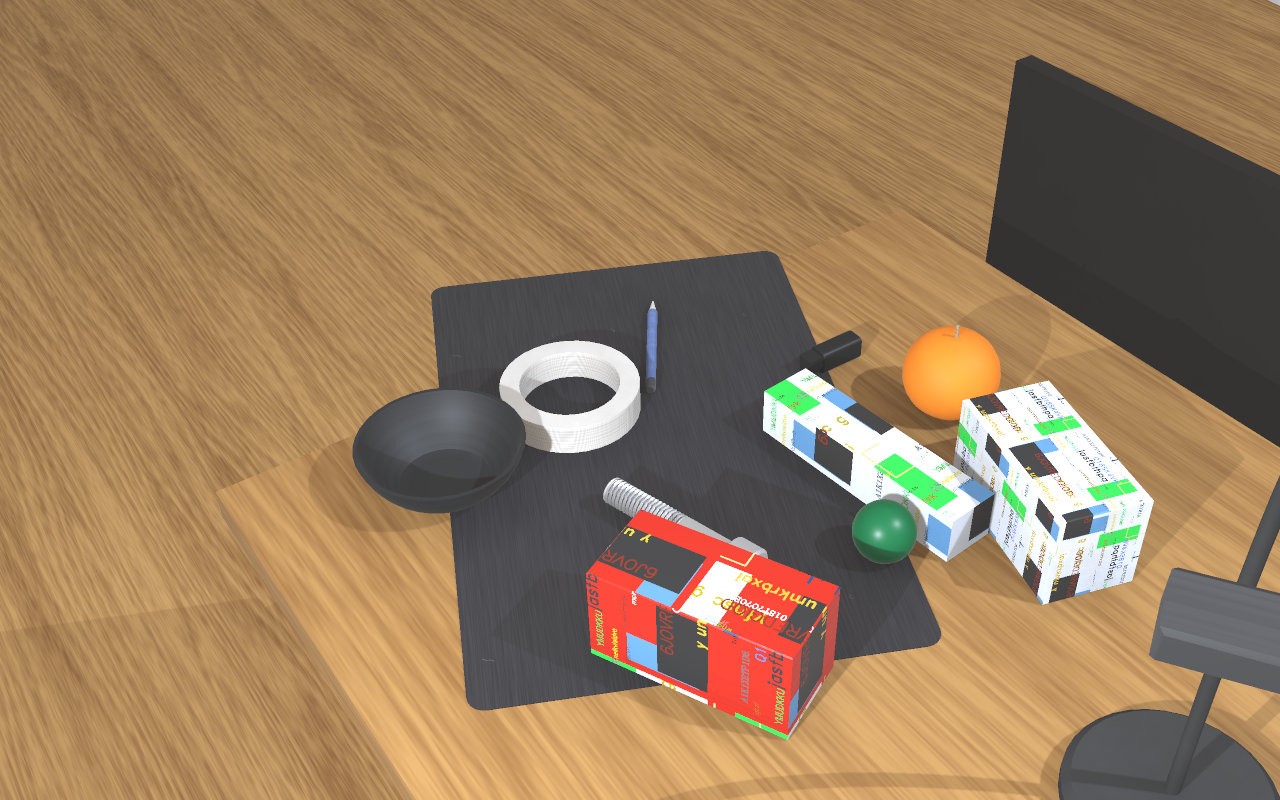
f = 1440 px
<question>the ball at <884, 531>, width
[a] 0.077 meters
[b] 0.041 meters</question>
<answer>[b]</answer>
<question>What's the actual width across the box at <877, 461>?
[a] 0.026 meters
[b] 0.038 meters
[c] 0.054 meters
[d] 0.078 meters</question>
<answer>[c]</answer>
<question>How long is the box at <877, 461> physically?
[a] 0.619 meters
[b] 0.338 meters
[c] 0.185 meters</question>
<answer>[c]</answer>
